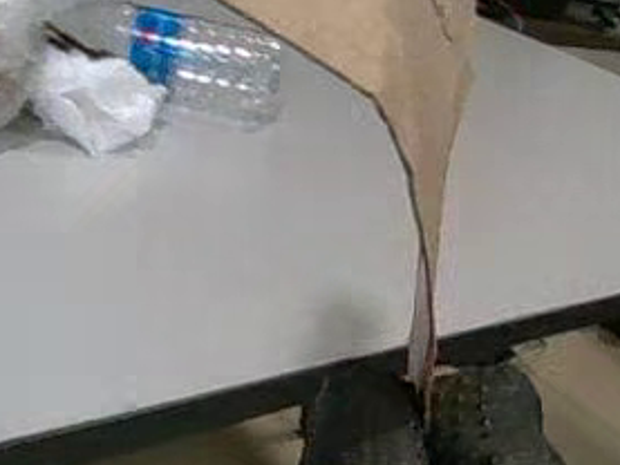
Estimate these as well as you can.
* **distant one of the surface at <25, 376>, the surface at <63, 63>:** the surface at <63, 63>
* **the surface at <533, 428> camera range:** 79 millimeters
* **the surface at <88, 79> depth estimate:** 434 millimeters
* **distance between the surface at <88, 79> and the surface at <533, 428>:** 386 millimeters
